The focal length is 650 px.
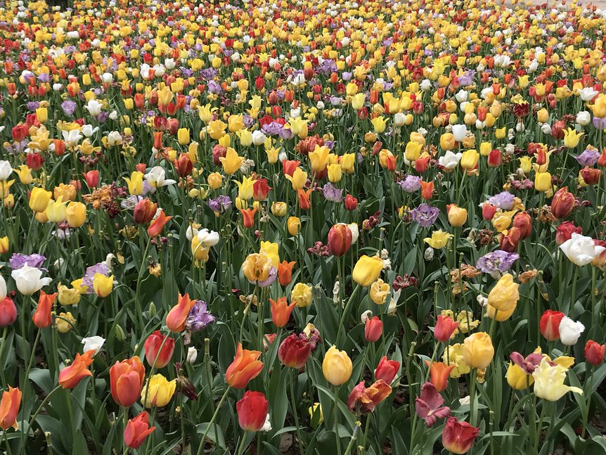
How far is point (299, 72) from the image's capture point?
5.36 m

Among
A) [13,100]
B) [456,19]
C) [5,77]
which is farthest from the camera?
[456,19]

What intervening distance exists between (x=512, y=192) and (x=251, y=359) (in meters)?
2.39

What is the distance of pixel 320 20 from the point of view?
31.1ft

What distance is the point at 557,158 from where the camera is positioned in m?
3.87

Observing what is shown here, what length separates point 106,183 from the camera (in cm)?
369

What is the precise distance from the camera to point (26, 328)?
2.32 metres

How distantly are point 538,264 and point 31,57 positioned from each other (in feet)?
18.8

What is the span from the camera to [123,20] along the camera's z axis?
29.8 ft

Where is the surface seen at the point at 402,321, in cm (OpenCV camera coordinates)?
(36, 34, 238)

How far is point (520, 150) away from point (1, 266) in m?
2.67

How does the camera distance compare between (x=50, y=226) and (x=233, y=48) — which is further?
(x=233, y=48)

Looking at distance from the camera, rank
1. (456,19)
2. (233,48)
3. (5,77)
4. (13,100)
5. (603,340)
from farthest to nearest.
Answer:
(456,19) > (233,48) > (5,77) > (13,100) > (603,340)

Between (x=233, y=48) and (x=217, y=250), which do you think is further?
(x=233, y=48)

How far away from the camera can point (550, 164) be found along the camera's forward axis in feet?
12.3

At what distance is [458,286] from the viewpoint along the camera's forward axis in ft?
7.42

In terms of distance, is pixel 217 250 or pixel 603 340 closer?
pixel 603 340

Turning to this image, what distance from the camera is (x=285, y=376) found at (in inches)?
74.6

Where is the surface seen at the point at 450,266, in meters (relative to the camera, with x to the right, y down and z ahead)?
(0.56, 0.15, 2.52)

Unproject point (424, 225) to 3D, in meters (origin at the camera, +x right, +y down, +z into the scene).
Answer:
(0.47, -0.01, 2.56)

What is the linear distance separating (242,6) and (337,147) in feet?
27.5

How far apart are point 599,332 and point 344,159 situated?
128 centimetres

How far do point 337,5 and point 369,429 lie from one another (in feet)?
33.9
